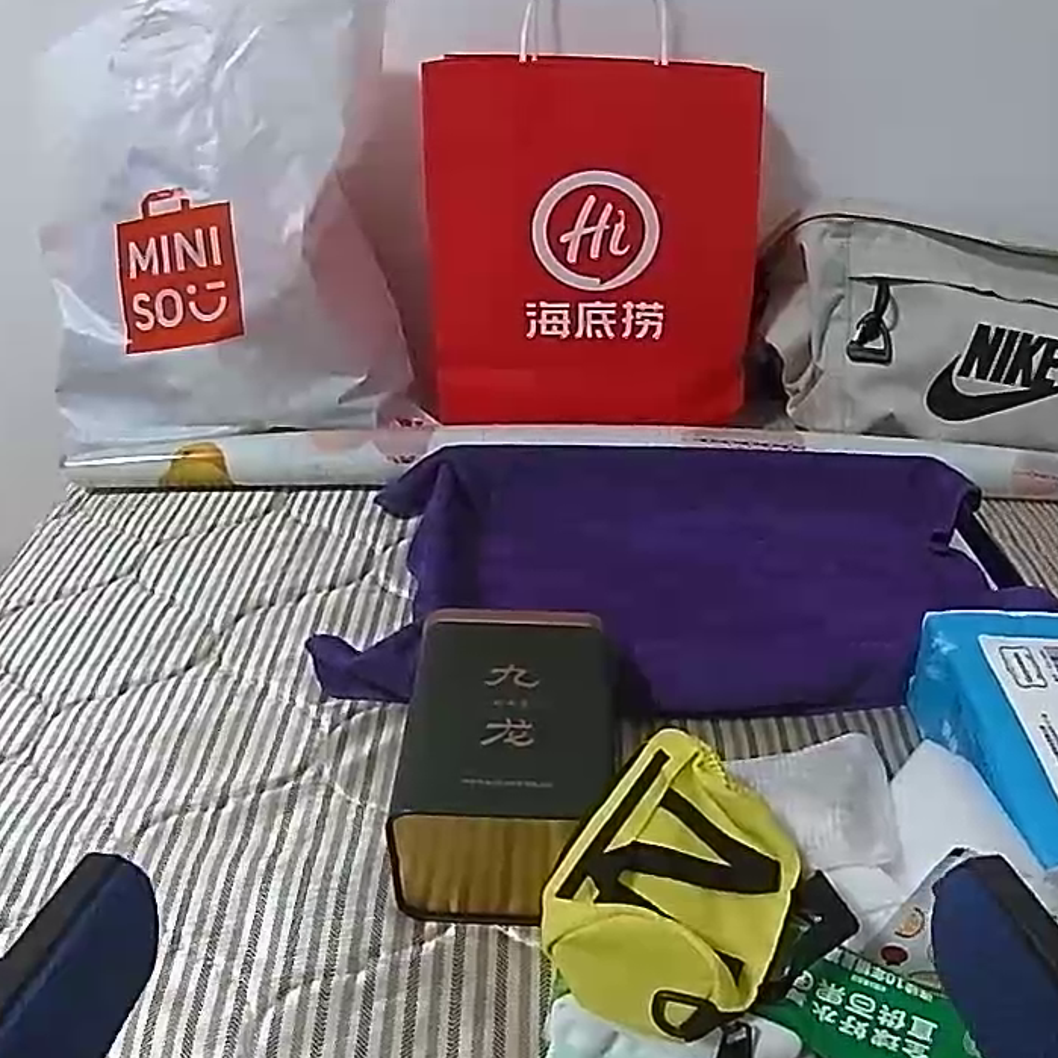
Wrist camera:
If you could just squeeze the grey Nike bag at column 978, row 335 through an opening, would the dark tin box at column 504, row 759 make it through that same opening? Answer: Yes.
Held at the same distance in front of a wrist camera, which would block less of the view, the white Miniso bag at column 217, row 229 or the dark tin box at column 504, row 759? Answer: The dark tin box.
